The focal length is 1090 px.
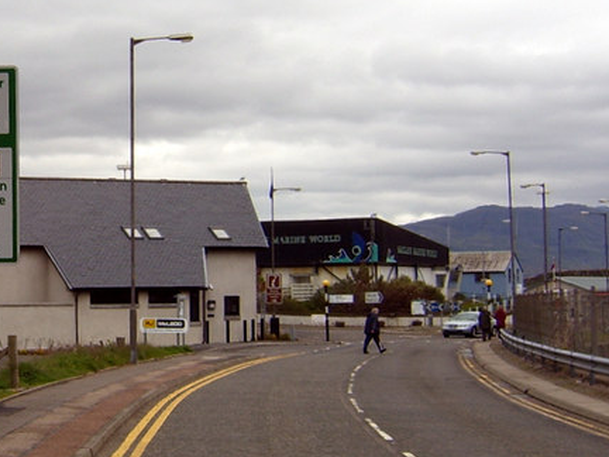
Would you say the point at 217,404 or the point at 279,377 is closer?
the point at 217,404

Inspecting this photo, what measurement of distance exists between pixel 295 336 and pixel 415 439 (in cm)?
4598

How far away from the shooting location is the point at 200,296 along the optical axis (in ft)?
180

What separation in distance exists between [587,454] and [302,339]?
46.8 metres

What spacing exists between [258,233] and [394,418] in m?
40.4

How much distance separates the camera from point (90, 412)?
17.8 metres

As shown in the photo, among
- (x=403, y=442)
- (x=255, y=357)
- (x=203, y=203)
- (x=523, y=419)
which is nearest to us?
(x=403, y=442)

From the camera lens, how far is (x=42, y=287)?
5346 cm

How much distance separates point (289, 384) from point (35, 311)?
26211 mm

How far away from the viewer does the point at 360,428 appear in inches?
675

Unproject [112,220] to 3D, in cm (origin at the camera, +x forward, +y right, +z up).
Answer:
(5704, -1010, 41)

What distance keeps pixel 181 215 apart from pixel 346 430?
42.9 m

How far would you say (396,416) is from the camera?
19.0 metres

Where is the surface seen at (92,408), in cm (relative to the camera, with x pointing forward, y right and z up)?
(1848, -361, -306)

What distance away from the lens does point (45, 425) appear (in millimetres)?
15666

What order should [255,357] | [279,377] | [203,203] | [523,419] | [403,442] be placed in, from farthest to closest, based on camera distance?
[203,203] > [255,357] > [279,377] > [523,419] > [403,442]

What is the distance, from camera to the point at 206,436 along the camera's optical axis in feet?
52.1

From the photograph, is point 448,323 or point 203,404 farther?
point 448,323

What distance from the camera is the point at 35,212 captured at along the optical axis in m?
55.3

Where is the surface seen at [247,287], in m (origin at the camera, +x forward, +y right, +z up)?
(57.98, -3.03, -3.10)

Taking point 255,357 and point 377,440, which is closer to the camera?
point 377,440

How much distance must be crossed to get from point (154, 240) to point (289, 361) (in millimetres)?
20736

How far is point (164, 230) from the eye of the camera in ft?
187
